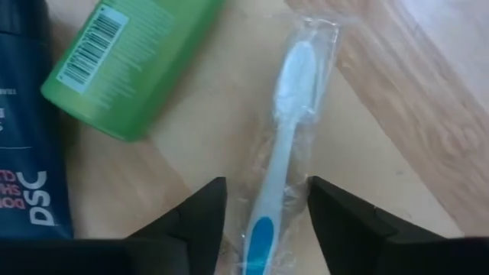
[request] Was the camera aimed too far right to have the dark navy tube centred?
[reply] yes
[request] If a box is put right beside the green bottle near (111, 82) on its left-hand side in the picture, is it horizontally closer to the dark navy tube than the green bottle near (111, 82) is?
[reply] yes
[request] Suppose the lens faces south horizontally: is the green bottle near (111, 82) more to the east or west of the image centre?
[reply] east
